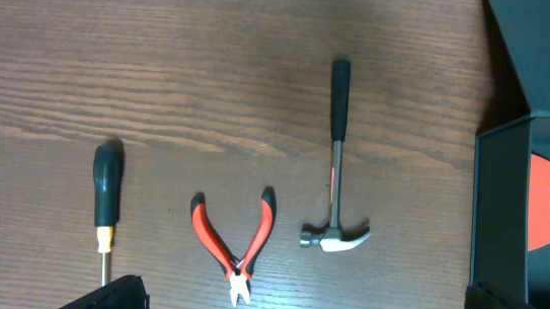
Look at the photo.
(1) Is the small hammer at [330, 239]'s center x pixel coordinate less than the green-handled screwdriver at [107, 160]'s?
Solution: No.
(2) Which edge of the photo, right or left, is the green-handled screwdriver at [107, 160] farther from?
Solution: Right.
